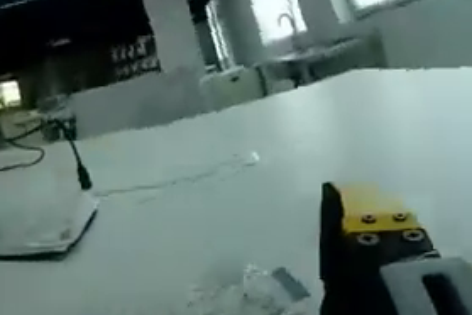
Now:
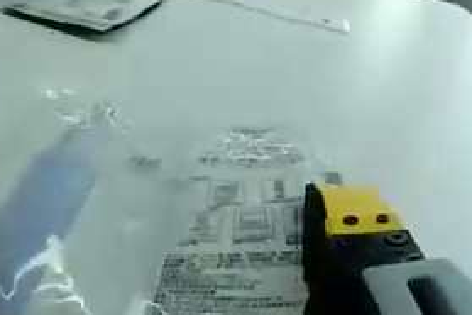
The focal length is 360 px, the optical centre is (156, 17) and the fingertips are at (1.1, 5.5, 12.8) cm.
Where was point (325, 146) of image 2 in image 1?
[293, 259]
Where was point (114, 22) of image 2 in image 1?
[70, 241]
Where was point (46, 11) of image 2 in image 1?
[10, 248]
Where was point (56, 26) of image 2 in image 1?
[25, 258]
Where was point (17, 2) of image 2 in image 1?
out of view
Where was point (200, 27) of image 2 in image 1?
[141, 216]
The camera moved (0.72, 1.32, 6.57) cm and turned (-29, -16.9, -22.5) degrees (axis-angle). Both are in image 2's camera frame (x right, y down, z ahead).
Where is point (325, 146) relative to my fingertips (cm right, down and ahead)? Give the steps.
In image 1: (293, 259)
Lens distortion: too large to triangulate
Depth ≈ 17.8 cm
Right of the camera ≈ 9.5 cm
Down from the camera ≈ 7.3 cm
From the fingertips = (right, down, depth) - fingertips = (9.5, 7.3, 17.8) - (1.1, 5.5, 12.8) = (8.4, 1.8, 5.0) cm
Would closing now pinch that exact spot? no
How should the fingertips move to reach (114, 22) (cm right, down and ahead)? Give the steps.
In image 1: (70, 241)
Lens distortion: too large to triangulate
Depth ≈ 30.0 cm
Right of the camera = (x - centre x) × depth / focal length = (114 - 156) × 30.0 / 360 = -3.5 cm
Down from the camera = (y - centre y) × depth / focal length = (22 - 17) × 30.0 / 360 = 0.4 cm
From the fingertips = (right, down, depth) - fingertips = (-3.5, 0.4, 30.0) - (1.1, 5.5, 12.8) = (-4.6, -5.1, 17.2) cm
Would closing now pinch that exact spot? no
